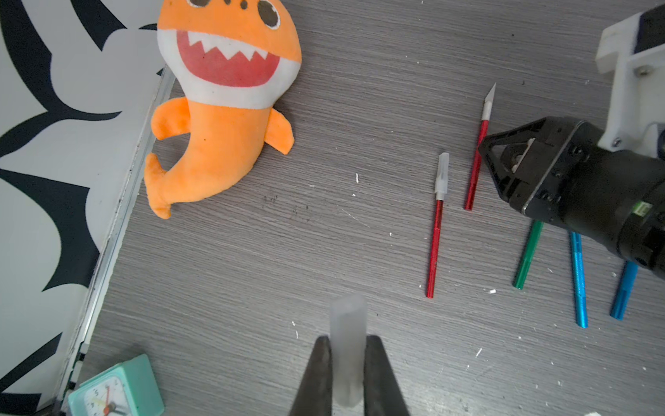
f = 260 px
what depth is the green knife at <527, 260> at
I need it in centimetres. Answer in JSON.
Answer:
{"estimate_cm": 25.2}
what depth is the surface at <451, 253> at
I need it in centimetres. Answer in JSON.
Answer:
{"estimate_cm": 26.5}
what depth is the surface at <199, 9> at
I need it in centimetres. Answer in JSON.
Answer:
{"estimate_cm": 21.5}
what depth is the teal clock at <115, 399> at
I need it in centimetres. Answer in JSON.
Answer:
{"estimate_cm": 25.9}
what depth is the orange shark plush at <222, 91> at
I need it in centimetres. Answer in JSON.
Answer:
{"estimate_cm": 23.2}
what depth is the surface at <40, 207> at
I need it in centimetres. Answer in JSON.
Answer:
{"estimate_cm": 29.3}
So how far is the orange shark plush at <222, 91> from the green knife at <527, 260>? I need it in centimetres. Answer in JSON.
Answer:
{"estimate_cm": 32.6}
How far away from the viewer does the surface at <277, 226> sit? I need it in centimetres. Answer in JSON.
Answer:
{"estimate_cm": 28.8}
